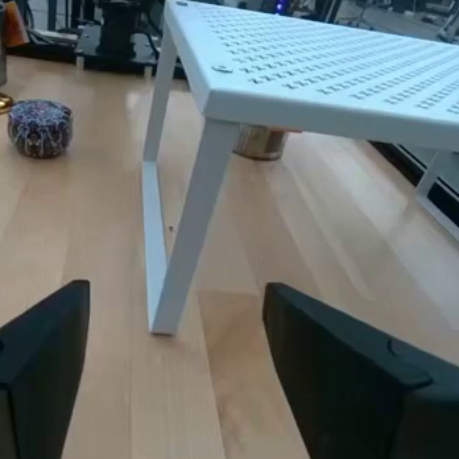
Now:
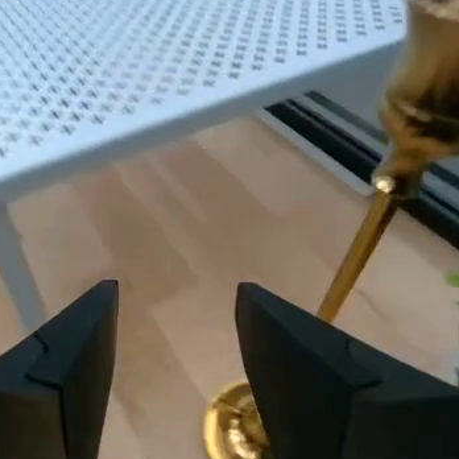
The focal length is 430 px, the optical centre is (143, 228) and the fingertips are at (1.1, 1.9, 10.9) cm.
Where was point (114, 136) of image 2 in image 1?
[360, 108]
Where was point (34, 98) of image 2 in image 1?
[289, 66]
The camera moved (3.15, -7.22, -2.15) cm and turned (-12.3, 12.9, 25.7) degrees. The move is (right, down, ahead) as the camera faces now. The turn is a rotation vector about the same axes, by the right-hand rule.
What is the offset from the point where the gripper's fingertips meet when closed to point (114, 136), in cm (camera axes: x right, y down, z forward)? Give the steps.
Match in image 1: (360, 108)
Lens distortion: small
Without the rotation = (360, 108) rotated by (12.3, -12.9, -25.7) degrees = (174, -51)
Parallax in y = -51 - 136 = -187 px
Pixels from centre = -51 - 228 = -279 px
Depth = (focal length * move down - pixels from centre * move ahead) / parallax = (430 * (-7.22) - (-279) * (-2.15)) / (-187) = (-3104.6 - 599.85) / (-187) = -3704.45 / (-187) = 19.8 cm
Right of the camera = (x - centre x) * depth / focal length = (114 - 143) * 19.8 / 430 = -1.3 cm
Down from the camera = (y - centre y) * depth / focal length = (136 - 228) * 19.8 / 430 = -4.2 cm
Offset = (right, down, depth) - fingertips = (-1.3, -4.2, 19.8) - (1.1, 1.9, 10.9) = (-2.4, -6.1, 8.9) cm
Is that point where the fingertips would close? no
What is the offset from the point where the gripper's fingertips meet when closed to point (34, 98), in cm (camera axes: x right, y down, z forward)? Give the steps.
Match in image 1: (289, 66)
Lens distortion: small
Without the rotation = (289, 66) rotated by (12.3, -12.9, -25.7) degrees = (89, -73)
Parallax in y = -73 - 98 = -171 px
Pixels from centre = -73 - 228 = -301 px
Depth = (focal length * move down - pixels from centre * move ahead) / parallax = (430 * (-7.22) - (-301) * (-2.15)) / (-171) = (-3104.6 - 647.15) / (-171) = -3751.75 / (-171) = 21.9 cm
Right of the camera = (x - centre x) * depth / focal length = (34 - 143) * 21.9 / 430 = -5.6 cm
Down from the camera = (y - centre y) * depth / focal length = (98 - 228) * 21.9 / 430 = -6.6 cm
Offset = (right, down, depth) - fingertips = (-5.6, -6.6, 21.9) - (1.1, 1.9, 10.9) = (-6.7, -8.5, 11.0) cm
Is that point where the fingertips would close? no
